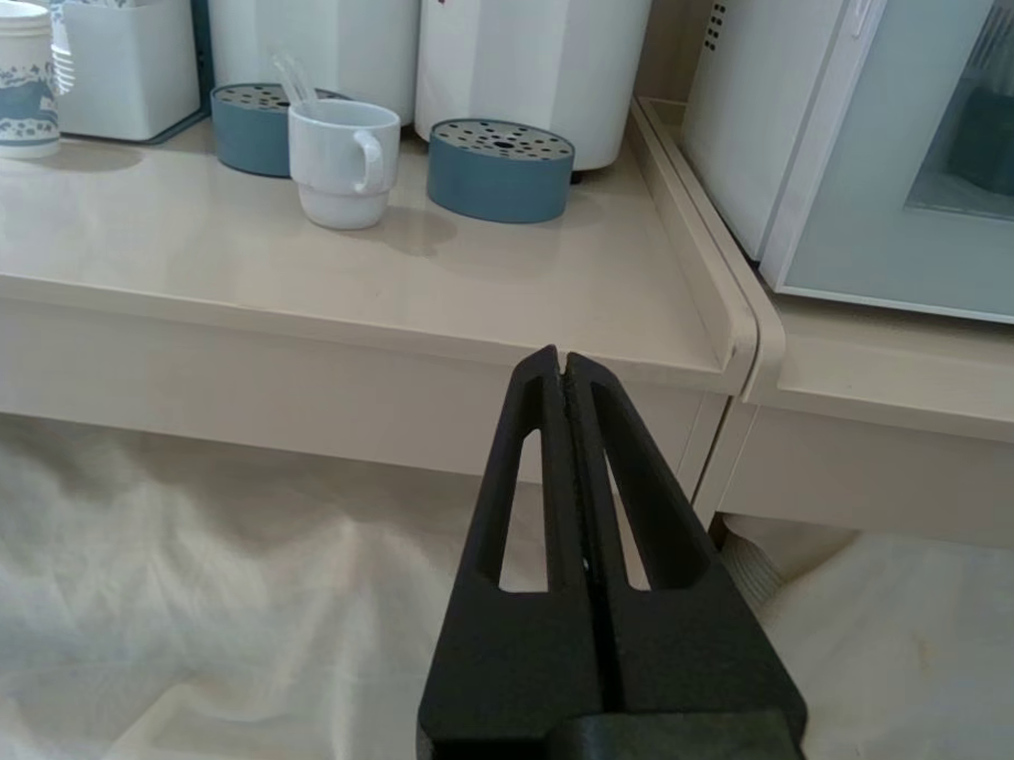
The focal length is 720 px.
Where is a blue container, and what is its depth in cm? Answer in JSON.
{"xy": [502, 163], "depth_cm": 53.9}
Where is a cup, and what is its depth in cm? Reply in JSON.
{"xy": [345, 133], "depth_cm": 46.1}
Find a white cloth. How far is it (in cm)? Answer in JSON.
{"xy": [163, 598], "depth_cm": 67.6}
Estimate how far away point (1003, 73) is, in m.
0.41
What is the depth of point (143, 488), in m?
0.67
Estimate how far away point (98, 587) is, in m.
0.68
